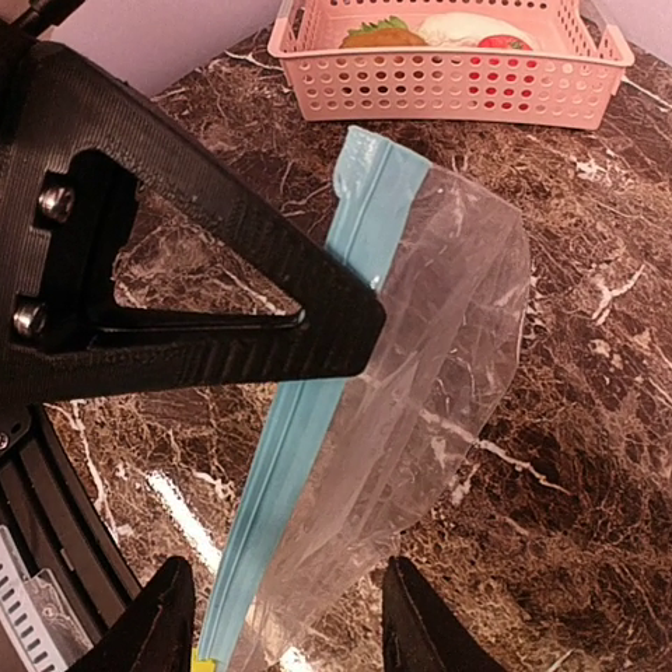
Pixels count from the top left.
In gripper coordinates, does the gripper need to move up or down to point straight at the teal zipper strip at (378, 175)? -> Up.
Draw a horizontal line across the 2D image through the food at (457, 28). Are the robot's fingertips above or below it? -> Below.
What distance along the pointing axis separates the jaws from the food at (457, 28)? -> 0.379m.
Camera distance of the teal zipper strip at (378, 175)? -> 0.085m.
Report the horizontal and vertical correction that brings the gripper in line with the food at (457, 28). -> Right by 0.152m and up by 0.186m.
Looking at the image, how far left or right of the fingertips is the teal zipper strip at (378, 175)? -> Right by 0.017m.
